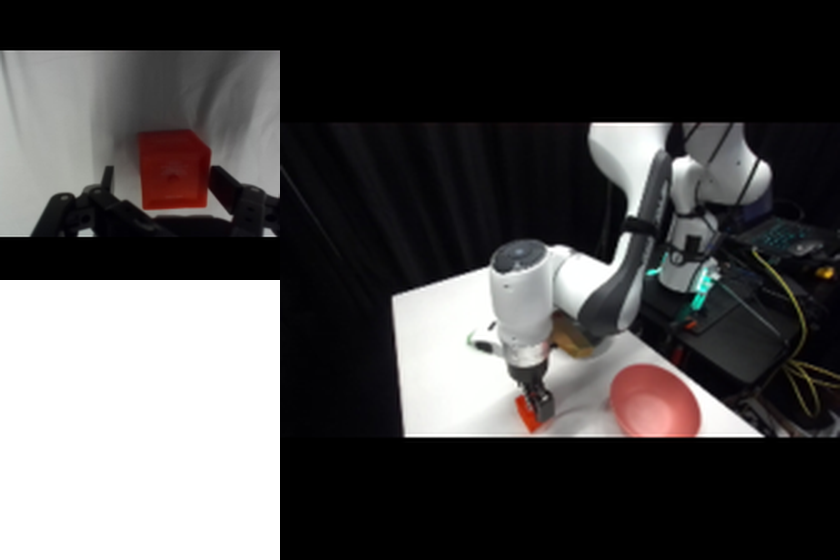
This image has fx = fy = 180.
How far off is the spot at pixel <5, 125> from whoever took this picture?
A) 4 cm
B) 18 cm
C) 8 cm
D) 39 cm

B

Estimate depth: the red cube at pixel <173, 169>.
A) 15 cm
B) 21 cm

A

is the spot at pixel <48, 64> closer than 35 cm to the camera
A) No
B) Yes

B

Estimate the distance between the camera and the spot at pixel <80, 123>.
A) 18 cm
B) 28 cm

A

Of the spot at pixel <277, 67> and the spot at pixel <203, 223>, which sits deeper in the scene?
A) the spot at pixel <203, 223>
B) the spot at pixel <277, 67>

B

